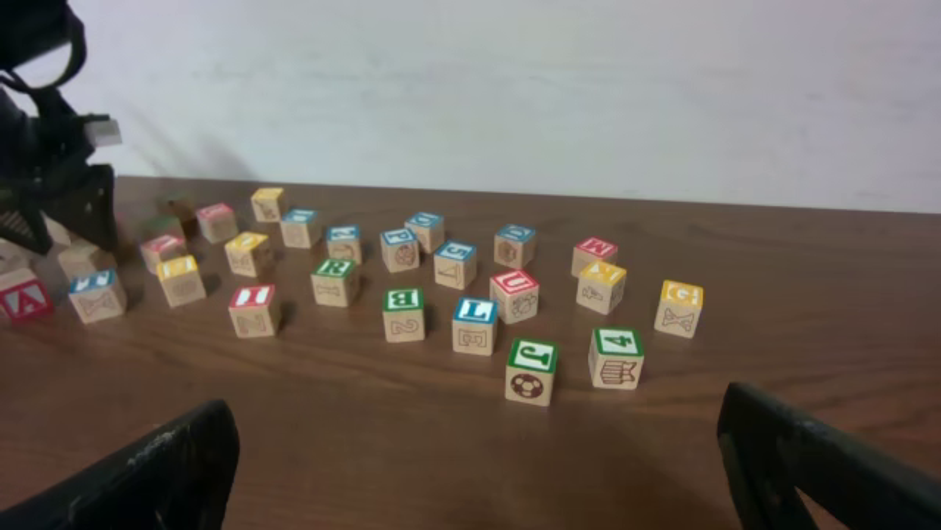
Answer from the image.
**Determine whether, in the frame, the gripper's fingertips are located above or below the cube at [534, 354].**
Below.

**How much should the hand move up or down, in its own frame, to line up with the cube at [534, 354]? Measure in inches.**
4.5 inches down.

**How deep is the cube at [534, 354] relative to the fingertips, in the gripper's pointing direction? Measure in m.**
0.191 meters.

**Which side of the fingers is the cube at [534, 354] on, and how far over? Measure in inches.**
1.7 inches to the right.

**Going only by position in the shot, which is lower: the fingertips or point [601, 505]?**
Point [601, 505].

